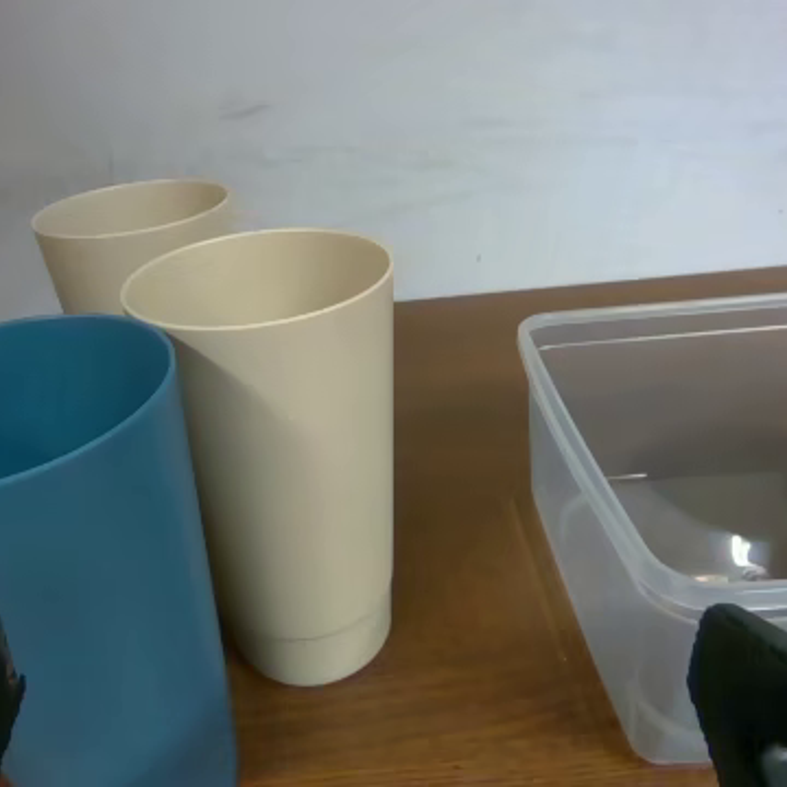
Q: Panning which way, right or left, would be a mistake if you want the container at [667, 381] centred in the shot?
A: Left
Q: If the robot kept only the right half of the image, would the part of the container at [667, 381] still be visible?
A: Yes
